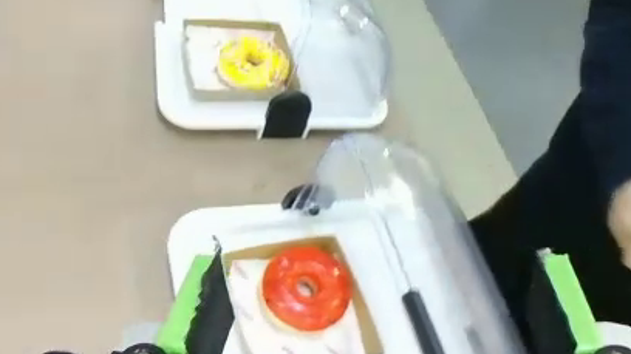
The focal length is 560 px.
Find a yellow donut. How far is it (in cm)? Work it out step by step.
Location: (252, 64)
Endpoints: (218, 62), (288, 62)
Apparent span = 288 - 218 = 70 px
True span: about 9.3 cm
Depth = focal length * true span / apparent span = 560 * 9.3 / 70 = 74.4 cm
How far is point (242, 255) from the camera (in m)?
0.540
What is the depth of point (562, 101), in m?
2.671
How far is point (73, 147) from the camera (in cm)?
57.6
